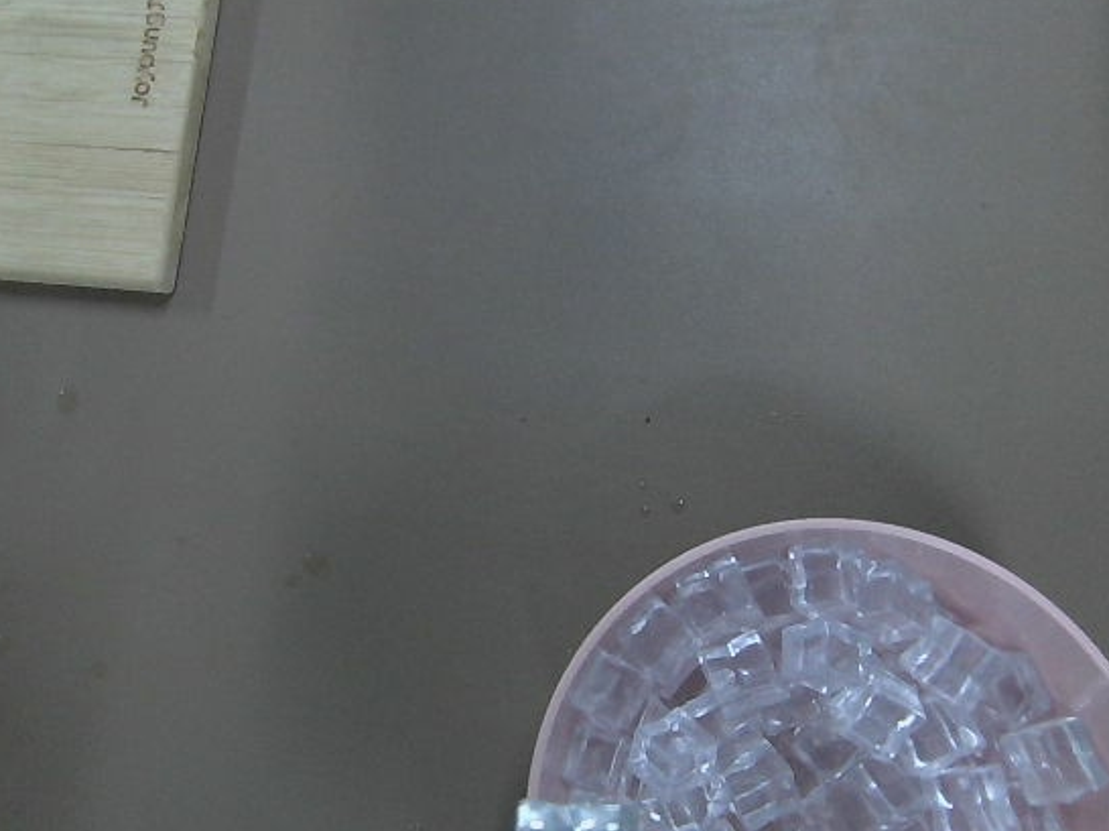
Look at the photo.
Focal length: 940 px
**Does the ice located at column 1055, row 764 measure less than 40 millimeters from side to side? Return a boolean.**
true

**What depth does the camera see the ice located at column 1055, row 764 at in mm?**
317

